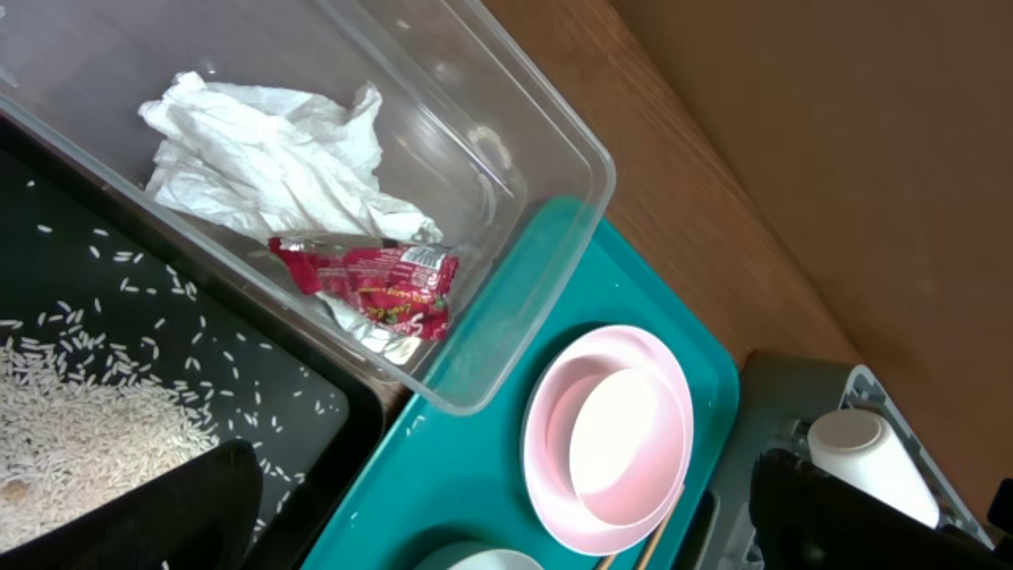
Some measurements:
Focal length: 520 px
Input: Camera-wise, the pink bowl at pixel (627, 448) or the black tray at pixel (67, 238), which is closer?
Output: the black tray
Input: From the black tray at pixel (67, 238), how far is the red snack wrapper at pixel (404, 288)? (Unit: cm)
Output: 17.3 cm
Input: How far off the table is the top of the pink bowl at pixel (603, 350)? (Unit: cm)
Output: 2.1 cm
